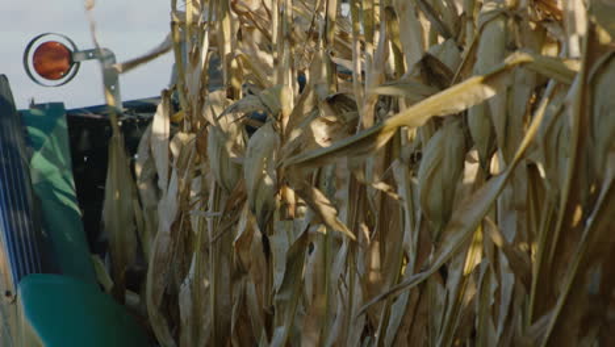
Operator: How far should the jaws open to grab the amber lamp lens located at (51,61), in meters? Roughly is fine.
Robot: I'd estimate 0.10 m.
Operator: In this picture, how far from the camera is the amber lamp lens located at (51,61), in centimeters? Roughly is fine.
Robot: It's roughly 400 cm from the lens.
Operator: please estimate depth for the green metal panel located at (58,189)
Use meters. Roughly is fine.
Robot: About 3.58 m.
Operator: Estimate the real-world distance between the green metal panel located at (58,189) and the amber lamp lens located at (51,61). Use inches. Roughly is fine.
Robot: I'd say 21 in.
